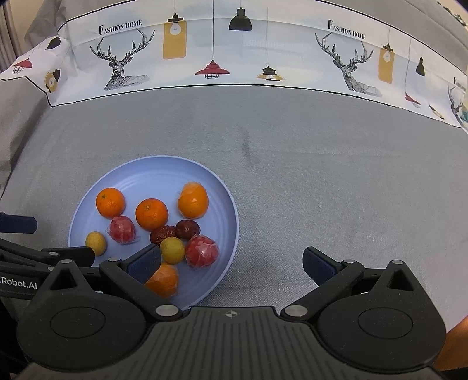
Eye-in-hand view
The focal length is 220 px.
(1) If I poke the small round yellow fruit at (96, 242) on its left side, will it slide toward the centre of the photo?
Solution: yes
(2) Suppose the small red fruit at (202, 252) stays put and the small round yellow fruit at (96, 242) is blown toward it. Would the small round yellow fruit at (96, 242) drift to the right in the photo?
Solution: yes
